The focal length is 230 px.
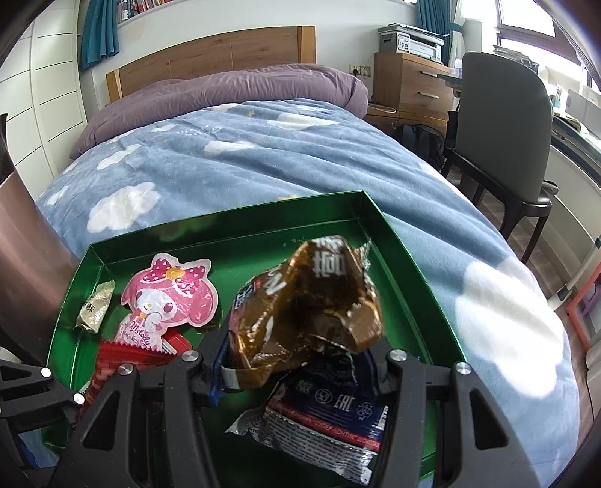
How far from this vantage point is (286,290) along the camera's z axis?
8.5 centimetres

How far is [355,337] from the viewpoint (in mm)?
71

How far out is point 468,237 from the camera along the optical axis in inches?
7.47

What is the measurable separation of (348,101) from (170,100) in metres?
0.820

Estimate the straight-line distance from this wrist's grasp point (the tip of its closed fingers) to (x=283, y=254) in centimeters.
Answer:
7.3

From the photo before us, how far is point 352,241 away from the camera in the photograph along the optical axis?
7.76 inches

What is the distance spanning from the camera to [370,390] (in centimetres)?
6.8

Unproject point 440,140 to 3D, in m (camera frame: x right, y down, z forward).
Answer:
(0.859, -0.653, 1.047)

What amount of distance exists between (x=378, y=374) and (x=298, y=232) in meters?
0.155

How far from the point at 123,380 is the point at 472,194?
61.69 inches

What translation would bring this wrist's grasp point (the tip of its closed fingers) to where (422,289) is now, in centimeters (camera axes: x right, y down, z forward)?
(8.1, -1.2, 0.2)

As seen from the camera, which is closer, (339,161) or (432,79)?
(339,161)

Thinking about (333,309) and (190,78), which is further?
(190,78)

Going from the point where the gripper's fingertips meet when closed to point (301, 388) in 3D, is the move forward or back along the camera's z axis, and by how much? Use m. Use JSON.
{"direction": "back", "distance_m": 0.039}

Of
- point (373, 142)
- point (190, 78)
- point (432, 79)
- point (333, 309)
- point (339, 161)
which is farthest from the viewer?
point (190, 78)

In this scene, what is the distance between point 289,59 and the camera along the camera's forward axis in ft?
3.700

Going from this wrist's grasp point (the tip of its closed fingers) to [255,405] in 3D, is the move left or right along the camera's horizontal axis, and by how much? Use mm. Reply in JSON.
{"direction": "left", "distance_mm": 23}

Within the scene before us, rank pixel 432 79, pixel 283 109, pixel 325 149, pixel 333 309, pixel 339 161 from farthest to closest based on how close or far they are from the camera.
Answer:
1. pixel 432 79
2. pixel 283 109
3. pixel 325 149
4. pixel 339 161
5. pixel 333 309

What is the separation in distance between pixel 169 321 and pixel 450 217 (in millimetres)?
281

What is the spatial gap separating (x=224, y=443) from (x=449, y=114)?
5.125 feet

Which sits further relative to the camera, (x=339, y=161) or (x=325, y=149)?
(x=325, y=149)

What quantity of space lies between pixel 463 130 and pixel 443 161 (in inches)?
21.17

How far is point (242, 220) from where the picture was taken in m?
0.201

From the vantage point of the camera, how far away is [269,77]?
0.806m

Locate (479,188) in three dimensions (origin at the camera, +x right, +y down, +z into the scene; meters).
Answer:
(1.011, -0.345, 0.929)

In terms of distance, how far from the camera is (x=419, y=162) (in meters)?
0.340

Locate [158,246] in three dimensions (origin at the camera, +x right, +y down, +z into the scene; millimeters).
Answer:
(-133, -5, 200)
